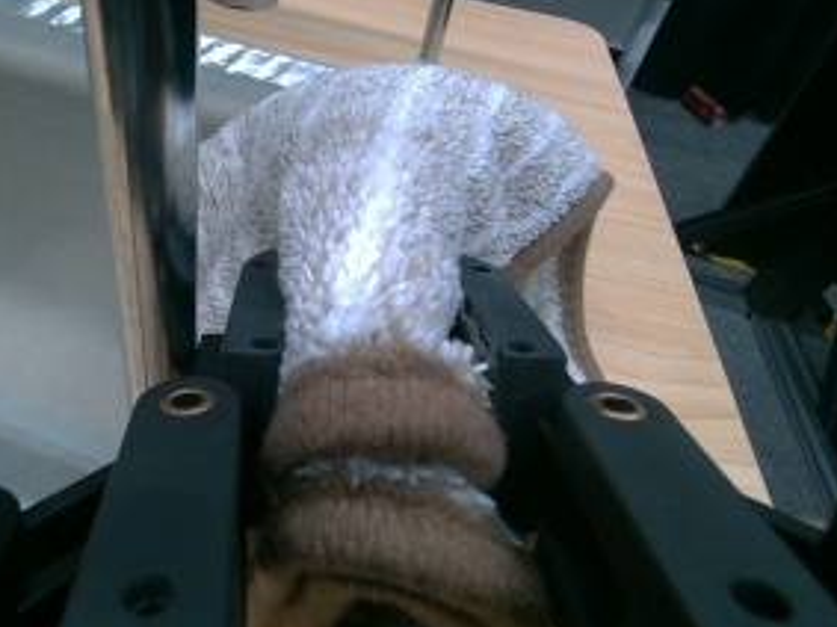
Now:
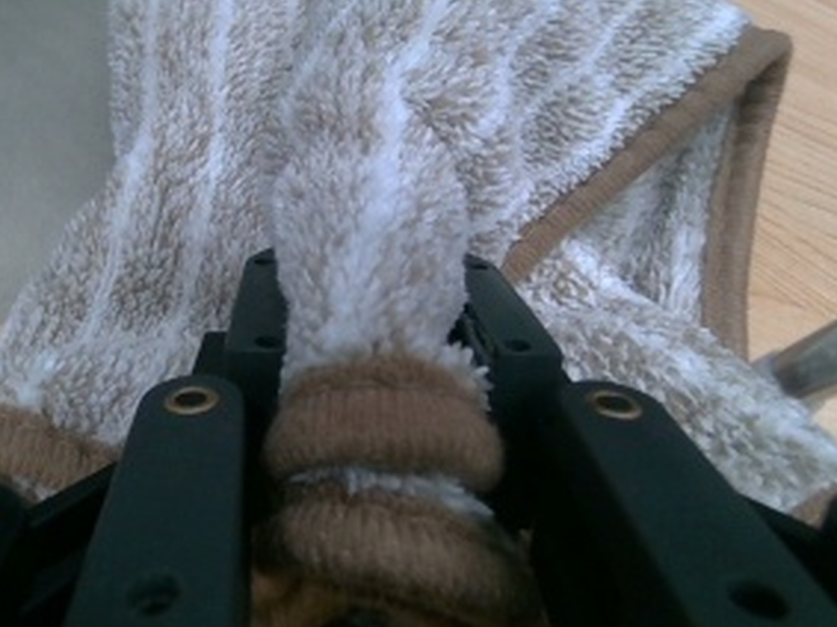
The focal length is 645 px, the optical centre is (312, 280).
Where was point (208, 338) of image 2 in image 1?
on the gripper
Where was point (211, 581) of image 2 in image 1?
on the gripper
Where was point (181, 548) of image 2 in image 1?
on the gripper
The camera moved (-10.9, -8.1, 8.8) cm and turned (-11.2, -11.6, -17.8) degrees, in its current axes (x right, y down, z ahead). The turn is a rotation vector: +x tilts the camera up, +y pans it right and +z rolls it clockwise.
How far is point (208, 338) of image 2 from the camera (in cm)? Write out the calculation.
Same point in image 1: it moves with the camera, so can't triangulate
Estimated depth ≈ 8.8 cm
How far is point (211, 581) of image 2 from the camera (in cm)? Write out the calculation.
Same point in image 1: it moves with the camera, so can't triangulate
Estimated depth ≈ 4.8 cm
